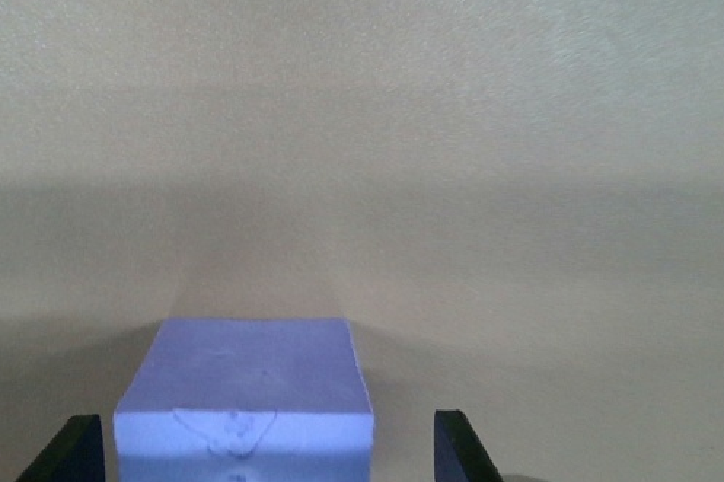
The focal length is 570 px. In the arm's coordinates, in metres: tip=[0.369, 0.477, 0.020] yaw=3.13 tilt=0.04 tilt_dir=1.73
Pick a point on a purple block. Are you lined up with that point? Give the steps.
Purple block: pixel (242, 436)
Where the gripper would land: (269, 422)
Offset right in the image ≈ -0.003 m
Offset up in the image ≈ 0.019 m (as if seen from straight overhead; perspective puts the point's pixel below the landing spot)
Image right, in the arm's axes = (cos(yaw), sin(yaw)) = (cos(3.13), sin(3.13)) = (-1.000, 0.012)
Image up, in the arm's axes = (-sin(yaw), cos(yaw)) = (-0.012, -1.000)
Move = offset right × image right + offset up × image up = -0.003 × (-1.000, 0.012) + 0.019 × (-0.012, -1.000) = (0.003, -0.019) m
New position = tip + move = (0.369, 0.477) + (0.003, -0.019) = (0.372, 0.458) m
Distance to move = √(0.003² + (-0.019)²) = 0.019 m
Lined up (within 0.02 m)? 0.019 < 0.02, so yes
